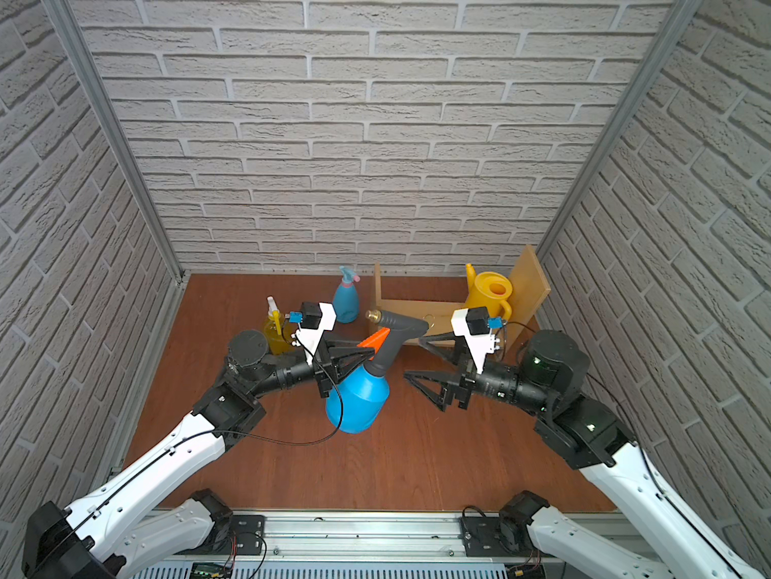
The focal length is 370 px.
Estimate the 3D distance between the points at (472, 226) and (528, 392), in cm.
72.6
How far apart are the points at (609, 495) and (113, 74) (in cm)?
116.7
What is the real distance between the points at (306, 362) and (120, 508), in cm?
28.7
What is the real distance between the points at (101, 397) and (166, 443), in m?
0.520
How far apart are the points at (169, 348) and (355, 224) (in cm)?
65.2
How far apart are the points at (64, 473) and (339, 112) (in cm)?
98.9
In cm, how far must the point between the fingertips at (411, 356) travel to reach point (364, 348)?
8.1
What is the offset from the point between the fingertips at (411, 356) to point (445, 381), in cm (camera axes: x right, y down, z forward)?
3.0, 2.3, -8.4
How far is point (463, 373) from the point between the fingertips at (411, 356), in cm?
9.5
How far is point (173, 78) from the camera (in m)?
0.815
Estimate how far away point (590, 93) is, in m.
0.837
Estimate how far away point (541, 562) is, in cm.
72.8
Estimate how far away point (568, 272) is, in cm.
107.2
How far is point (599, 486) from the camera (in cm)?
46.0
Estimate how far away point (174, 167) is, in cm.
97.6
